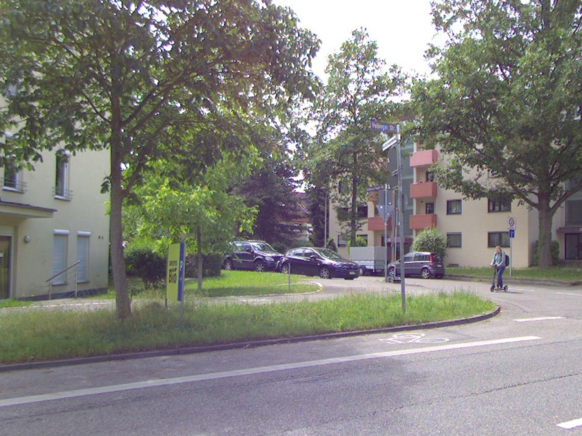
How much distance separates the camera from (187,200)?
1414cm

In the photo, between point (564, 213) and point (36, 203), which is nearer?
point (36, 203)

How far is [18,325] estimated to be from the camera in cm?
765

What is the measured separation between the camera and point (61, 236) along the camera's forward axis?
2051cm

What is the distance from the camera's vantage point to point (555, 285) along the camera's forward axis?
20.3m

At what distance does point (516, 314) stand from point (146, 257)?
572 inches

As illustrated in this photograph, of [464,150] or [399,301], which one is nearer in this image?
[399,301]

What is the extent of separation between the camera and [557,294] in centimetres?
1638

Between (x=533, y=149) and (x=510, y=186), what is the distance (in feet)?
8.60

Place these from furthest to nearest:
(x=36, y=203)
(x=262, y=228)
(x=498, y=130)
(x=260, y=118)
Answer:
1. (x=262, y=228)
2. (x=498, y=130)
3. (x=36, y=203)
4. (x=260, y=118)

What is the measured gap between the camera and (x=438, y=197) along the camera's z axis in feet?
144

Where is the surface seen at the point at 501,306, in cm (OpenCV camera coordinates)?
(548, 223, 1312)

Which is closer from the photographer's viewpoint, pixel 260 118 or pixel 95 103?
pixel 95 103

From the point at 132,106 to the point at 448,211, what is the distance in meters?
37.7

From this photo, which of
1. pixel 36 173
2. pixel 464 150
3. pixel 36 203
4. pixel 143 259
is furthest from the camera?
pixel 464 150

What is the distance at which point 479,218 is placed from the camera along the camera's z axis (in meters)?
40.9

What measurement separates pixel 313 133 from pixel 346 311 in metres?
28.9

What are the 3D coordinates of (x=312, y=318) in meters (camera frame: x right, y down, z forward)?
(0.43, 1.86, 9.70)

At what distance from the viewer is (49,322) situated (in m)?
8.22

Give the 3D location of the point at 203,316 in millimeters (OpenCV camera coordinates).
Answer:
(-1558, 1688, 9061)

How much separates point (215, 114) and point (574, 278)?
2113cm

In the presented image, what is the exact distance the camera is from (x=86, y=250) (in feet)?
72.4

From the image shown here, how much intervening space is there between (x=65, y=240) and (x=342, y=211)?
69.5 ft
